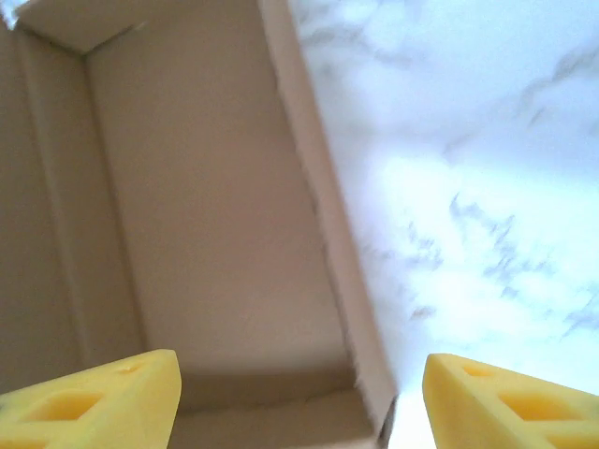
Q1. Is the fingertip distance to the brown cardboard paper box @ column 173, row 212 shorter than 130 millimeters? (yes/no)
A1. No.

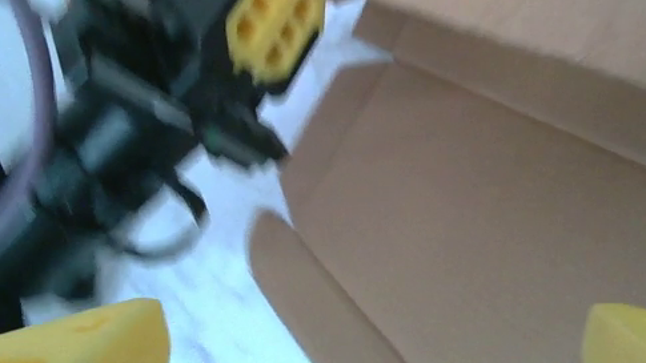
Q2. Is the fingertip distance to the brown cardboard paper box @ column 573, row 141 shorter than 180 millimeters? (yes/no)
A2. No.

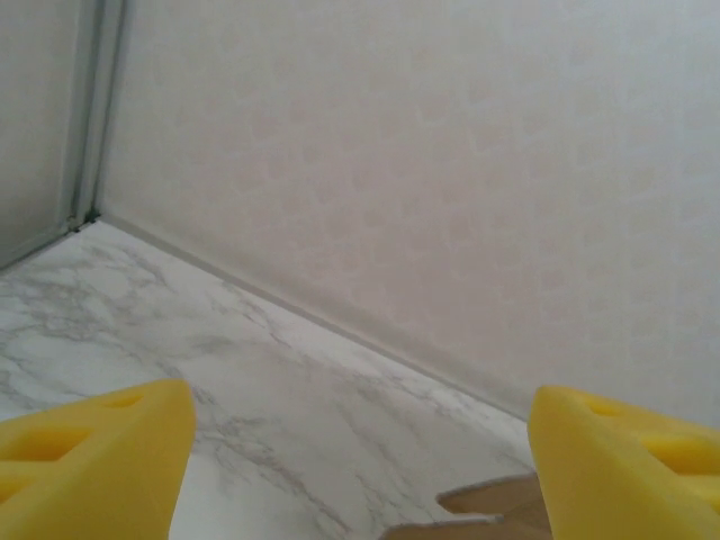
Q3. Is the fingertip distance to the brown cardboard paper box @ column 513, row 500 shorter than 230 millimeters? (yes/no)
A3. Yes.

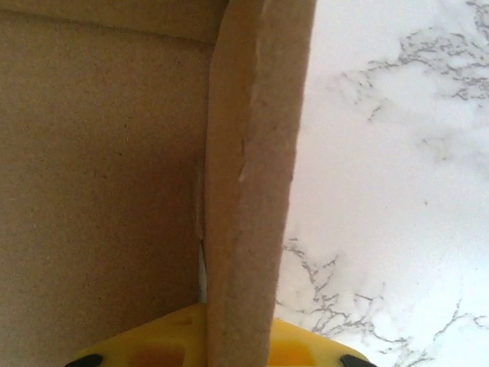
Q4. Is the fingertip distance to the brown cardboard paper box @ column 88, row 91 shorter than 50 millimeters? (yes/no)
A4. No.

